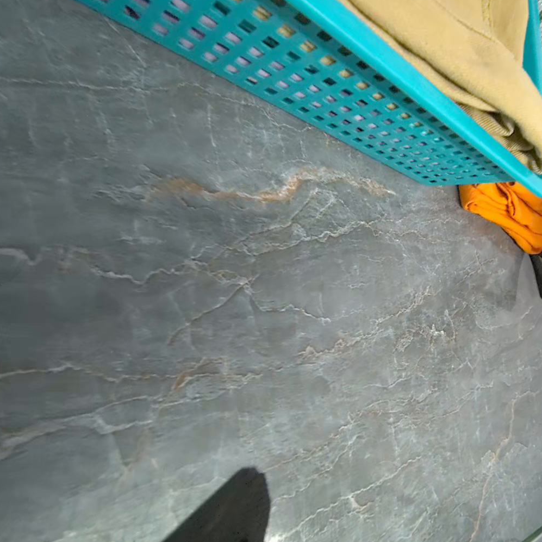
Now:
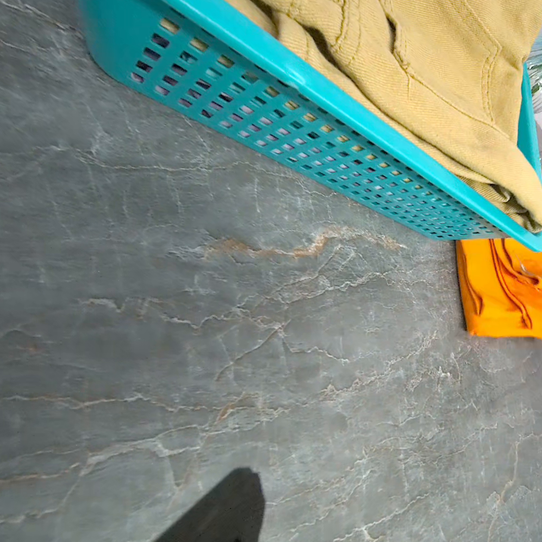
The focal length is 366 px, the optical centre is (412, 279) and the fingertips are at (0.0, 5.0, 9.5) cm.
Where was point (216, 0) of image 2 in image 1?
out of view
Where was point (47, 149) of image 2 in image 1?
out of view
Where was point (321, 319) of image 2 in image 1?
[296, 274]
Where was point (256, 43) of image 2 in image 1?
out of view
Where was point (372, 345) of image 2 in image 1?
[357, 302]
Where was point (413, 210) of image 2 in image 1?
[401, 147]
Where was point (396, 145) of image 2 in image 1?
[377, 55]
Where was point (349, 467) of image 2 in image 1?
[332, 434]
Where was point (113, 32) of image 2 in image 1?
out of view
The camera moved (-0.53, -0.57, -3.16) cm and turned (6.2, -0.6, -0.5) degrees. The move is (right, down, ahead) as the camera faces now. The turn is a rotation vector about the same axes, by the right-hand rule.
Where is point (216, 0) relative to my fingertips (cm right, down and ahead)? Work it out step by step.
In image 1: out of view, so can't triangulate
Depth by eye ≈ 12.9 cm
Right of the camera ≈ -6.9 cm
Down from the camera ≈ -9.2 cm
From the fingertips = (right, down, depth) - fingertips = (-6.9, -9.2, 12.9) - (0.0, 5.0, 9.5) = (-6.9, -14.2, 3.4) cm
Between the fingers? no
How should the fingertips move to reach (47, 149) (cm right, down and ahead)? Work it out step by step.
In image 1: out of view, so can't triangulate
Depth by eye ≈ 16.4 cm
Right of the camera ≈ -16.5 cm
Down from the camera ≈ -5.5 cm
From the fingertips = (right, down, depth) - fingertips = (-16.5, -5.5, 16.4) - (0.0, 5.0, 9.5) = (-16.5, -10.5, 6.9) cm
Between the fingers? no
